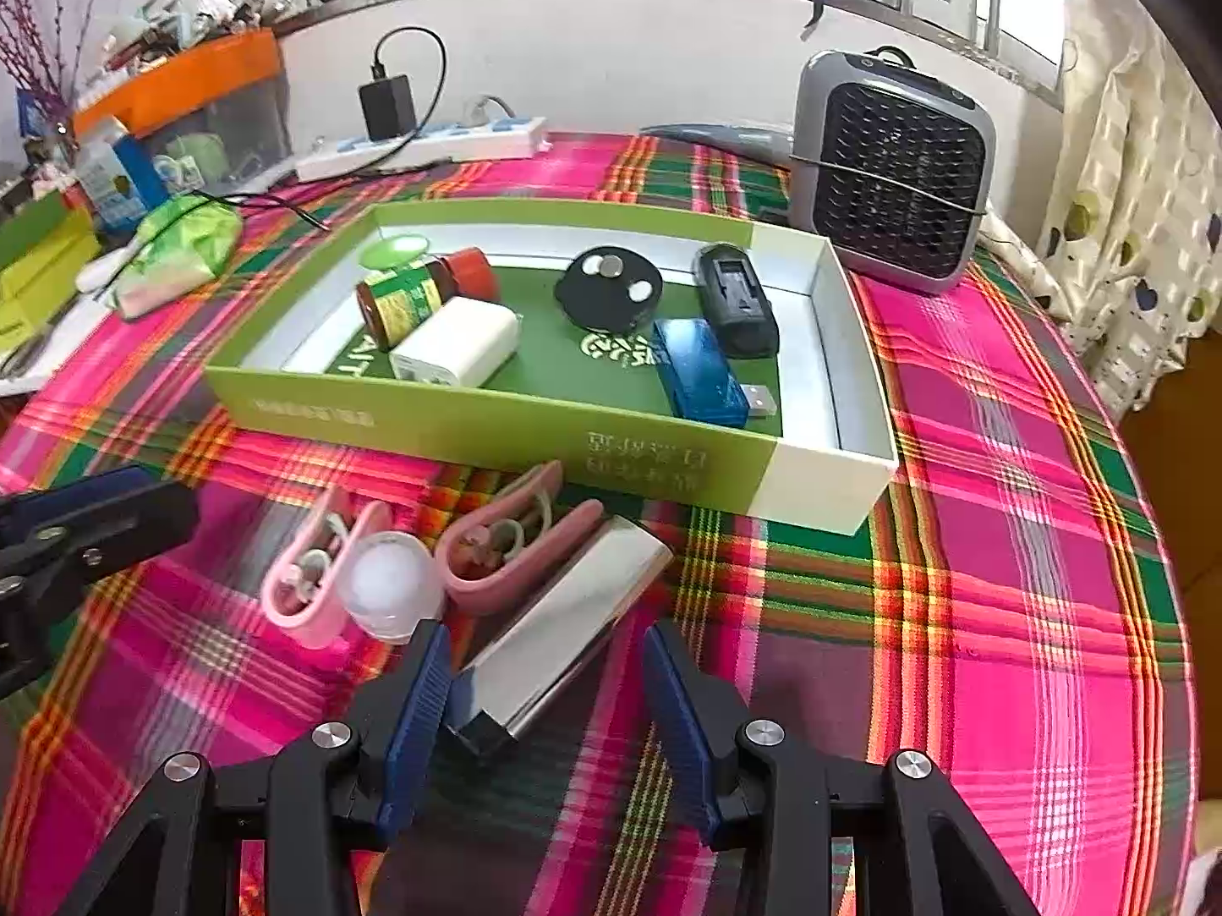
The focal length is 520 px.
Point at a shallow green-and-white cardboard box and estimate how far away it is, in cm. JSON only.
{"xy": [513, 431], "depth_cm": 14.9}
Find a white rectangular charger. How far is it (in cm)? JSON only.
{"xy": [457, 347], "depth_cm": 17.6}
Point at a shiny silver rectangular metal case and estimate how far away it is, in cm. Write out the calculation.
Position in the image: (571, 621)
Edge pixels: (523, 610), (582, 662)
Size in pixels = √((582 − 523)² + (662 − 610)²) = 79 px
Real size ≈ 2.0 cm
Depth = focal length × real size / size in pixels = 520 × 2.0 / 79 = 13.2 cm
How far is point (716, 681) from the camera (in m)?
0.092
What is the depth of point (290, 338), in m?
0.212
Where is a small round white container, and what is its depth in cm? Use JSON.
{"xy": [388, 583], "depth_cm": 12.8}
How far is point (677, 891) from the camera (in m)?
0.092
